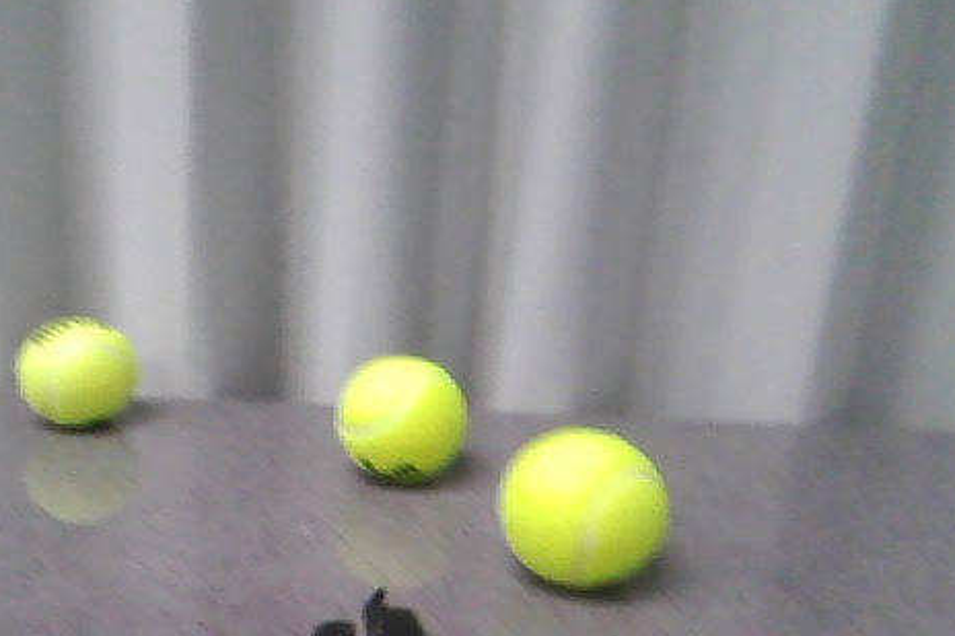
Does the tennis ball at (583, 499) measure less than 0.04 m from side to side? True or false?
false
